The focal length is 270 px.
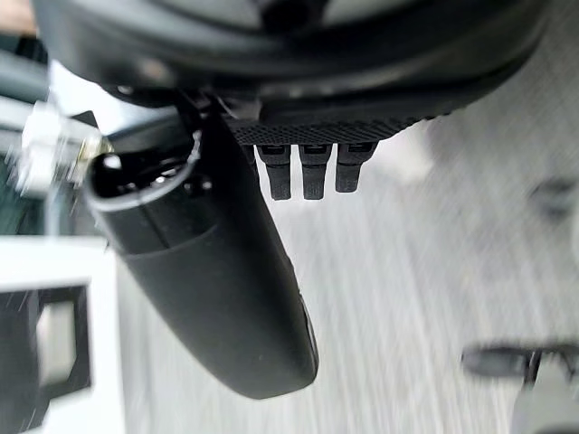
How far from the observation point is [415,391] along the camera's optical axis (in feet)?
1.923

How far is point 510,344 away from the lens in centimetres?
49.6

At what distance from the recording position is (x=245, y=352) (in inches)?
2.56

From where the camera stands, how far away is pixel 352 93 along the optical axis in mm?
49

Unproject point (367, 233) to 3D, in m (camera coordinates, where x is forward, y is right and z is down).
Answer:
(0.667, 0.180, 0.030)

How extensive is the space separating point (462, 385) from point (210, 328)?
664 millimetres

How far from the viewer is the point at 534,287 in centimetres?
48.0

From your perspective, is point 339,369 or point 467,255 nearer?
point 467,255

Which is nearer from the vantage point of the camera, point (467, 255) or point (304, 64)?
point (304, 64)

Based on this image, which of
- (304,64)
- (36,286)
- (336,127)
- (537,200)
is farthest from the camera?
(36,286)

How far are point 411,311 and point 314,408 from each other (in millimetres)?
384

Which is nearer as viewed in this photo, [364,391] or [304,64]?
[304,64]

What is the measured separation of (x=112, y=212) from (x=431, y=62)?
58 millimetres

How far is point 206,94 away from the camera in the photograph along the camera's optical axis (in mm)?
49

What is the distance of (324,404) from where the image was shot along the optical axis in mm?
711

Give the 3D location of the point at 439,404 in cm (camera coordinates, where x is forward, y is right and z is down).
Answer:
(55.9, 29.8, 37.5)

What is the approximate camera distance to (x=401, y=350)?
60.8cm

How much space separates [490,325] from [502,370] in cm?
8.0

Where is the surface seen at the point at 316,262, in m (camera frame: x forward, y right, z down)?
(0.750, 0.061, 0.113)

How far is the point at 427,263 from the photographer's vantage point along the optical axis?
58.3 centimetres

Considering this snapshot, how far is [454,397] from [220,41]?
71.2 cm

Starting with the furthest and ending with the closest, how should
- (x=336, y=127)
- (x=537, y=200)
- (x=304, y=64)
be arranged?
1. (x=537, y=200)
2. (x=336, y=127)
3. (x=304, y=64)

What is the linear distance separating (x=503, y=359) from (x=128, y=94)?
671 millimetres
